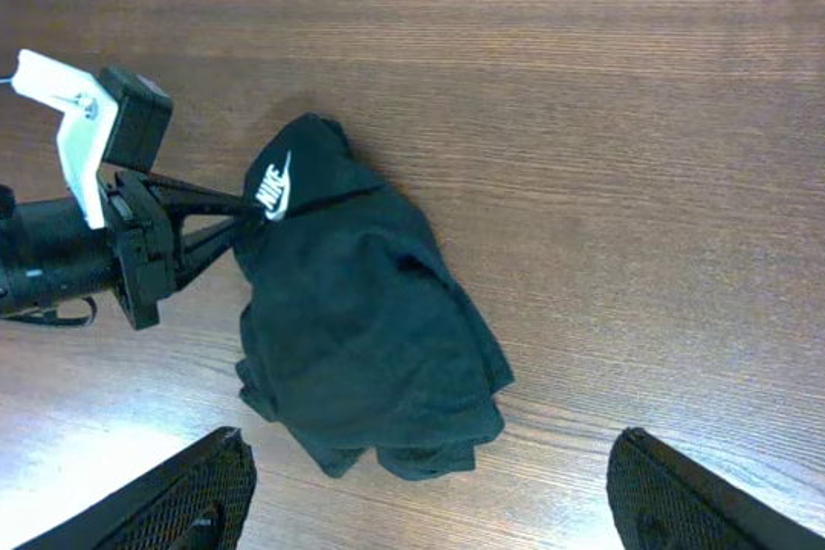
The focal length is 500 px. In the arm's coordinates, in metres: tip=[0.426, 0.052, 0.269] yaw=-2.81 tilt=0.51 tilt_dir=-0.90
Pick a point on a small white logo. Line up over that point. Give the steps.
Small white logo: pixel (274, 188)
Going straight down, the gripper lands at: (498, 340)
Error right in the picture ≈ -0.155 m
Error up in the picture ≈ 0.108 m
Picture right, in the arm's axes = (cos(yaw), sin(yaw)) = (cos(-2.81), sin(-2.81)) = (-0.946, -0.326)
Picture up, in the arm's axes = (-sin(yaw), cos(yaw)) = (0.326, -0.946)
Move = error right × picture right + error up × picture up = -0.155 × (-0.946, -0.326) + 0.108 × (0.326, -0.946) = (0.182, -0.052) m
Target = tip + move = (0.426, 0.052) + (0.182, -0.052) = (0.608, 0.000) m
Distance to move = √(0.182² + (-0.052)²) = 0.189 m
Lined up before the move (within 0.02 m)? 0.189 ≥ 0.02, so no
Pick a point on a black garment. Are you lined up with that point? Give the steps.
Black garment: pixel (376, 368)
Going straight down, the gripper lands at: (498, 340)
Error right in the picture ≈ -0.077 m
Error up in the picture ≈ -0.016 m
Picture right, in the arm's axes = (cos(yaw), sin(yaw)) = (cos(-2.81), sin(-2.81)) = (-0.946, -0.326)
Picture up, in the arm's axes = (-sin(yaw), cos(yaw)) = (0.326, -0.946)
Move = error right × picture right + error up × picture up = -0.077 × (-0.946, -0.326) + (-0.016) × (0.326, -0.946) = (0.068, 0.040) m
Target = tip + move = (0.426, 0.052) + (0.068, 0.040) = (0.494, 0.092) m
Distance to move = √(0.068² + 0.040²) = 0.079 m
Lined up (within 0.02 m)? 0.079 ≥ 0.02, so no
